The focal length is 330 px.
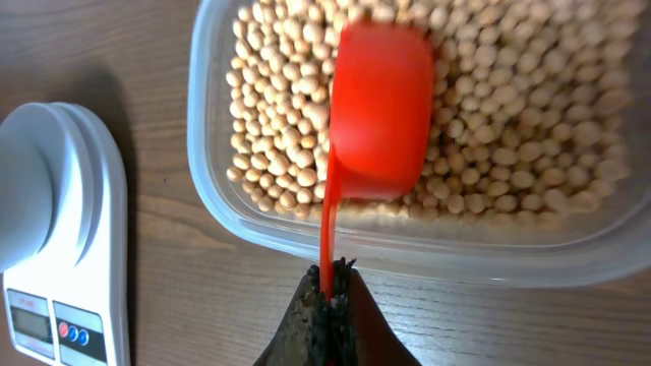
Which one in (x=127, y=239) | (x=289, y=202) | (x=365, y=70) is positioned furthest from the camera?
(x=127, y=239)

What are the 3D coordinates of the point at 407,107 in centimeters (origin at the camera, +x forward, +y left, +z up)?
(10.5, -2.7, 2.4)

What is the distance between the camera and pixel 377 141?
0.104 metres

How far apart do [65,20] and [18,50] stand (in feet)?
0.275

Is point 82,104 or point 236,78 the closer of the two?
point 236,78

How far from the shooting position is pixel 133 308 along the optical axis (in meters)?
0.259

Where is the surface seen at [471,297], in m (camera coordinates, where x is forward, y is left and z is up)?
(0.158, -0.072, -0.056)

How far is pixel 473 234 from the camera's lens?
115 millimetres

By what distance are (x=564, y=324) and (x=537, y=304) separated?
0.040 feet

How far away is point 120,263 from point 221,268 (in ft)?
0.287

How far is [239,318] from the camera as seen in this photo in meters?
0.216

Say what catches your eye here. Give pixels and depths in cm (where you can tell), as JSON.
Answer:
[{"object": "clear plastic tub", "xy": [219, 198]}, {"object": "red scoop", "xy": [378, 113], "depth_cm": 10.3}]

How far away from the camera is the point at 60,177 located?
23.4 cm

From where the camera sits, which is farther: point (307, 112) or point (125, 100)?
point (125, 100)

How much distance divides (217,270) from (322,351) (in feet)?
0.593

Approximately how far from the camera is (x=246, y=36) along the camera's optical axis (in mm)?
138

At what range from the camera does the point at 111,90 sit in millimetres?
274

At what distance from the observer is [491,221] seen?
114mm
